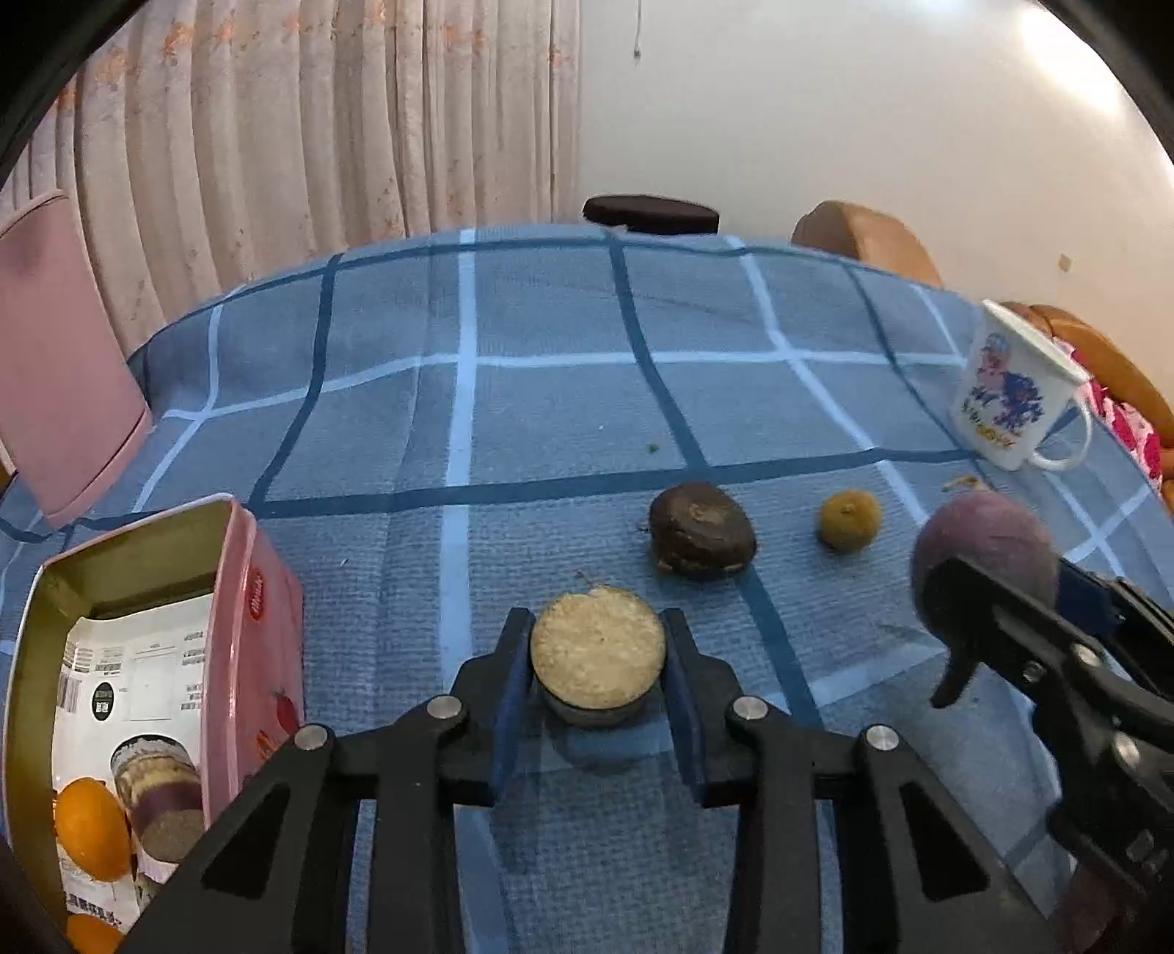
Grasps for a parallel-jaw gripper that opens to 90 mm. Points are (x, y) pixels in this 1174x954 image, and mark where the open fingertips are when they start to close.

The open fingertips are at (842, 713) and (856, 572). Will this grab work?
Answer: No

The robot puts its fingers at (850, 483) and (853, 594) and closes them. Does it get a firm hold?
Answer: Yes

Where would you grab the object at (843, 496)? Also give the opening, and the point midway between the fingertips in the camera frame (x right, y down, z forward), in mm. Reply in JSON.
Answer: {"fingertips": [[842, 585], [843, 484]], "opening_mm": 59, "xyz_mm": [105, 10, 167]}

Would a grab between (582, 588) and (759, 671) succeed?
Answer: No

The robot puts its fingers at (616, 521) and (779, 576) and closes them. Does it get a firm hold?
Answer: Yes

